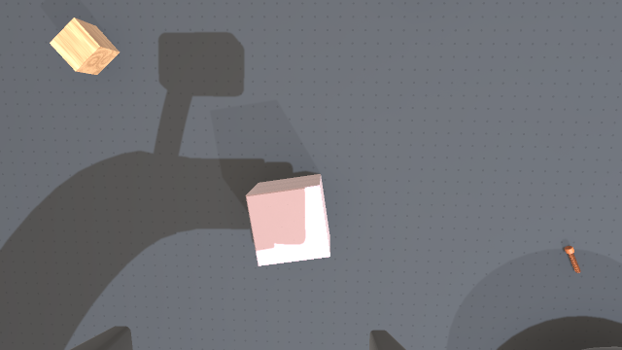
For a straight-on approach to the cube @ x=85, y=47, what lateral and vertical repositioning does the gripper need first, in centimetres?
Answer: 14.7 to the left / 10.5 up
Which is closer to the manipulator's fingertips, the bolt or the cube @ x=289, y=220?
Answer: cube
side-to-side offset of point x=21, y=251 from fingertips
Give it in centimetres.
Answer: 23.4 to the left
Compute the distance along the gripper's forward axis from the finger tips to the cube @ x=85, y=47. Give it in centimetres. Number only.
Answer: 17.8
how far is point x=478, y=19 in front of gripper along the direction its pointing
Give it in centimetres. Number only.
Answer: 20.1
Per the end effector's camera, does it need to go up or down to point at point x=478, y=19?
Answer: up
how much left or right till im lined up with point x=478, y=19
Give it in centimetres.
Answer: 13.8 to the right
